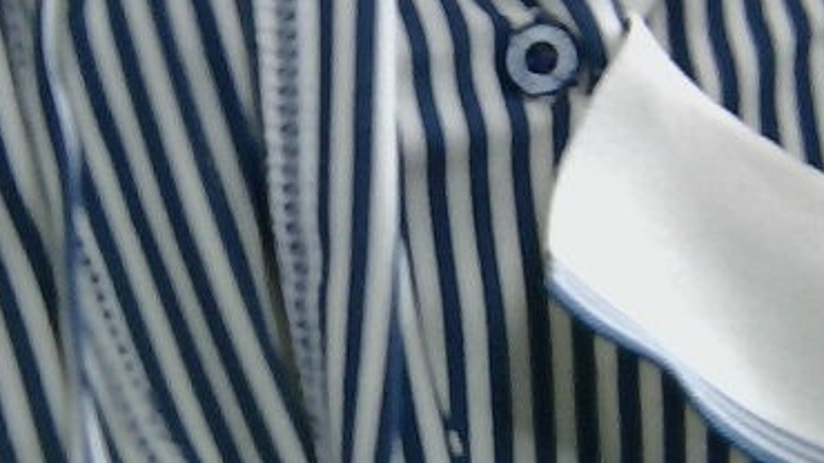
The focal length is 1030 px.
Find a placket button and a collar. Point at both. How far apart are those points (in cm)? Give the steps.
Placket button: at (540, 56), depth ≈ 14.6 cm
Collar: at (773, 268), depth ≈ 14.4 cm
Offset in the image plane ≈ 4.4 cm
Depth offset = 14.6 - 14.4 = 0.2 cm
Straight-line distance = √(offset in the image plane² + depth offset²) = √(4.4² + 0.2²) = 4.4 cm
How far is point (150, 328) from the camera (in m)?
0.143
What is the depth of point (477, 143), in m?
0.144
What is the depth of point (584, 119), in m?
0.144
